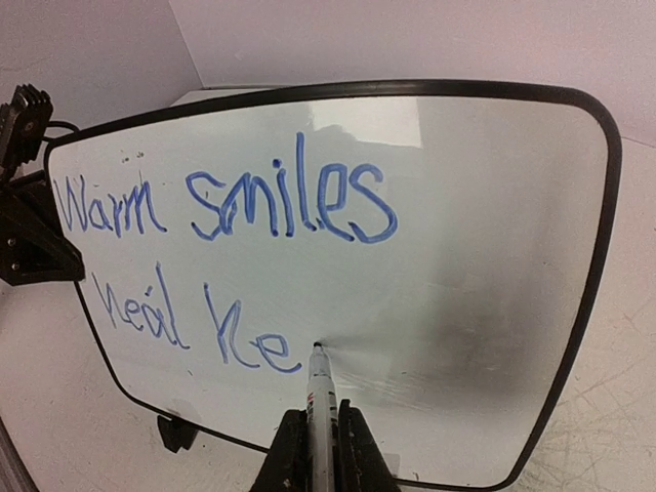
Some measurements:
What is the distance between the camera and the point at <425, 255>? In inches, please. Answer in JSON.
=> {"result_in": 4.9}
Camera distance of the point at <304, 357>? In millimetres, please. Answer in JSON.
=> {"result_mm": 161}
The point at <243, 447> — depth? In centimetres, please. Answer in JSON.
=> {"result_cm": 23.3}
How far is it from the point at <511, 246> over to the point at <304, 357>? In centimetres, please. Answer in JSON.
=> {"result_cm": 10.3}
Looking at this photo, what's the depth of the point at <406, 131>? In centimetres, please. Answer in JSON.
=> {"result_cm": 11.0}
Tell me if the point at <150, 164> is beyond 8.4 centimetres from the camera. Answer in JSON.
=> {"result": true}
